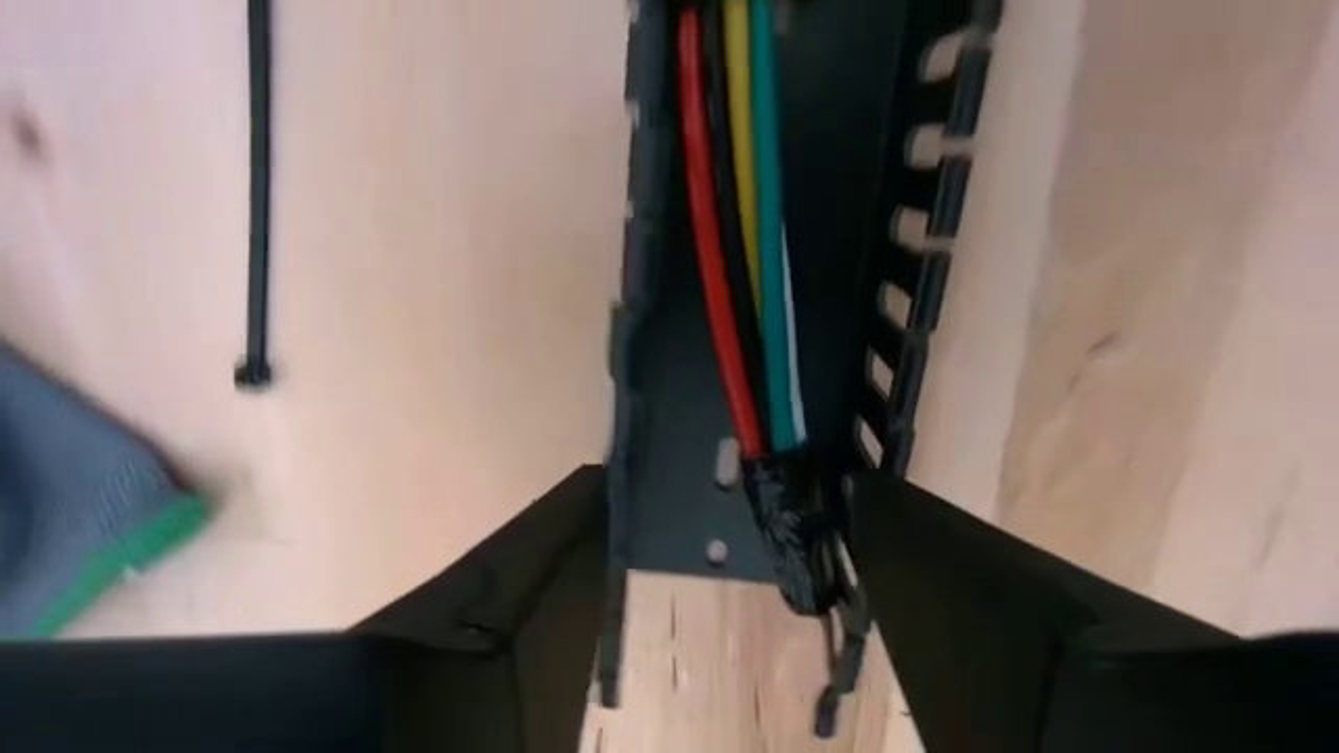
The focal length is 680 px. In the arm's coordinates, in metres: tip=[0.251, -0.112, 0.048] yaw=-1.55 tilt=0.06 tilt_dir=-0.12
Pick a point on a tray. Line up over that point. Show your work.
Tray: at (674, 452)
Going straight down, the gripper lands at: (720, 414)
Gap right in the image ≈ -0.010 m
Gap up in the image ≈ -0.010 m
Image right, in the arm's axes = (cos(yaw), sin(yaw)) = (cos(-1.55), sin(-1.55)) = (0.021, -1.000)
Image up, in the arm's axes = (-sin(yaw), cos(yaw)) = (1.000, 0.021)
Move = gap right × image right + gap up × image up = -0.010 × (0.021, -1.000) + (-0.010) × (1.000, 0.021) = (-0.010, 0.010) m
Goal = tip + move = (0.251, -0.112) + (-0.010, 0.010) = (0.241, -0.102) m
Distance to move = √((-0.010)² + 0.010²) = 0.014 m
Lined up to begin with (within 0.02 m)? 0.014 < 0.02, so yes
